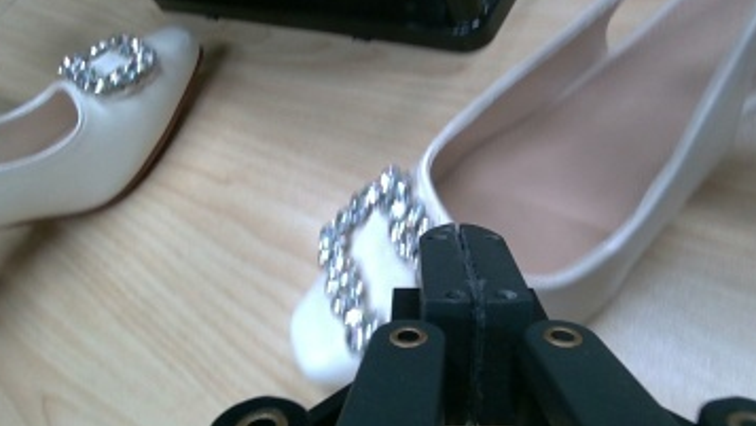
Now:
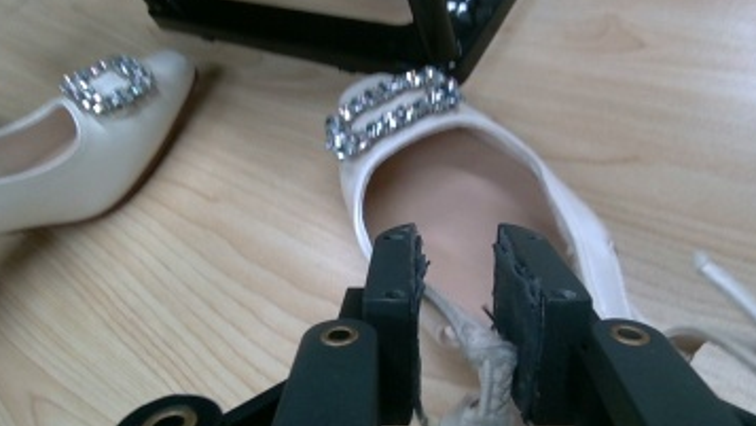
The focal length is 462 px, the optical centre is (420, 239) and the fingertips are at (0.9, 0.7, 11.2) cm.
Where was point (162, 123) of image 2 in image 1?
[167, 105]
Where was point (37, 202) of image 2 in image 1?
[39, 191]
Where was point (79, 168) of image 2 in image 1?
[82, 153]
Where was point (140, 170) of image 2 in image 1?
[147, 155]
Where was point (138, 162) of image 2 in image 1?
[144, 146]
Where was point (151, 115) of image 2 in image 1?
[155, 95]
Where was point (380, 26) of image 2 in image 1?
out of view
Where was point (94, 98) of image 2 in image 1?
[94, 78]
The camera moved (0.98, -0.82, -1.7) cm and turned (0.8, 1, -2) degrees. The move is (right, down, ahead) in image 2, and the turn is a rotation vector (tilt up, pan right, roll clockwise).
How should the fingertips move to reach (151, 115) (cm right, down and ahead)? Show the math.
Same point in image 1: (155, 95)
Lens distortion: small
With the camera's turn undone = (155, 95) rotated by (-0.8, -1, 2) degrees = (151, 91)
Shift in y = 91 - 115 = -24 px
Pixels from centre = 91 - 239 = -148 px
Depth = (focal length * move down - pixels from centre * move ahead) / shift = (462 * (-0.82) - (-148) * (-1.7)) / (-24) = (-378.84 - 251.6) / (-24) = -630.44 / (-24) = 26.3 cm
Right of the camera: about -15.5 cm
Down from the camera: about -7.1 cm
From the fingertips = (right, down, depth) - fingertips = (-15.5, -7.1, 26.3) - (0.9, 0.7, 11.2) = (-16.4, -7.8, 15.1) cm
Between the fingers? no
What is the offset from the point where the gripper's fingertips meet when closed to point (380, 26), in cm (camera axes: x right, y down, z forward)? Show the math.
Same point in image 1: out of view, so can't triangulate
Depth: about 25.6 cm
Right of the camera = (x - centre x) * depth / focal length = (380 - 420) * 25.6 / 462 = -2.2 cm
Down from the camera = (y - centre y) * depth / focal length = (26 - 239) * 25.6 / 462 = -11.8 cm
From the fingertips = (right, down, depth) - fingertips = (-2.2, -11.8, 25.6) - (0.9, 0.7, 11.2) = (-3.1, -12.5, 14.4) cm
Between the fingers? no
